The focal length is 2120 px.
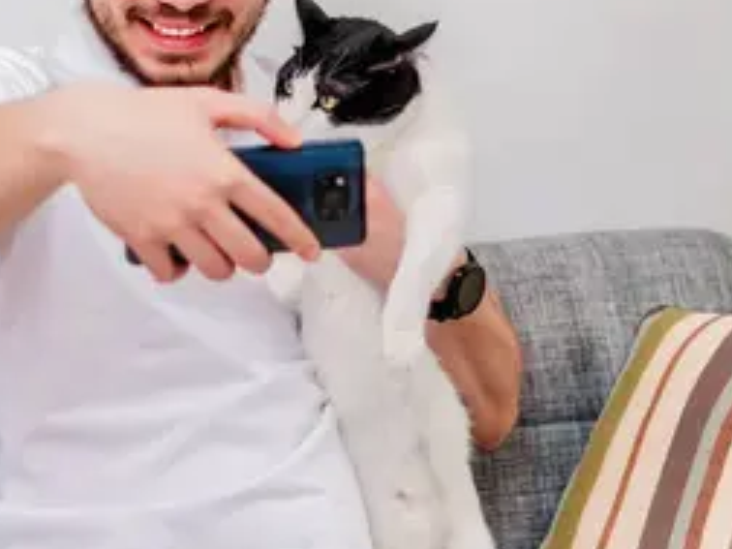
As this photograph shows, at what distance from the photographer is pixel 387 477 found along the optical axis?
1.84m

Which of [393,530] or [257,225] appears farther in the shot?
[393,530]

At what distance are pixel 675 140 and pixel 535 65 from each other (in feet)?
0.72

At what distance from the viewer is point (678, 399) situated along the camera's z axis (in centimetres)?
213

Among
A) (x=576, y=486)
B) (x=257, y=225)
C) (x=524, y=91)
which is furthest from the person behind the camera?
(x=524, y=91)

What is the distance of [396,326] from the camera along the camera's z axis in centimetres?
175

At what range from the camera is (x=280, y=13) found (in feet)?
7.81

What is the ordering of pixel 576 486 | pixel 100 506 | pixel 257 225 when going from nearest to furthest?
1. pixel 257 225
2. pixel 100 506
3. pixel 576 486

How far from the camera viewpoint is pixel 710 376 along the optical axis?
213cm

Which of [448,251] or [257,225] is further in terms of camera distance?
[448,251]

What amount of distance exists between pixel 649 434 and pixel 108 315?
650mm

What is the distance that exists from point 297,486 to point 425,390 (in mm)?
217

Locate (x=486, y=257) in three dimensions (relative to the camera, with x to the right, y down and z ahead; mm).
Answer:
(128, -19, 2263)

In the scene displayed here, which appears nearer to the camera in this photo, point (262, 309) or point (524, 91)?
point (262, 309)

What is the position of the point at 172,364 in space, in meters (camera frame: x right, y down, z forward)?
(-0.16, 0.07, 1.73)

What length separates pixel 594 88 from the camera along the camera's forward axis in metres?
2.59

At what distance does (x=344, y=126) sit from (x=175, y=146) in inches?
19.9

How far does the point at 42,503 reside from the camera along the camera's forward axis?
1.72m

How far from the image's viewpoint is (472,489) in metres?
1.97

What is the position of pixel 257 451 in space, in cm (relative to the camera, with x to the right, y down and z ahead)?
(-9, 14, 174)

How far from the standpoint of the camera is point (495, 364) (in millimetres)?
2013

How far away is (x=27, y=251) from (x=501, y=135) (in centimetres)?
94

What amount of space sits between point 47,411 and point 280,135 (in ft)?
1.44
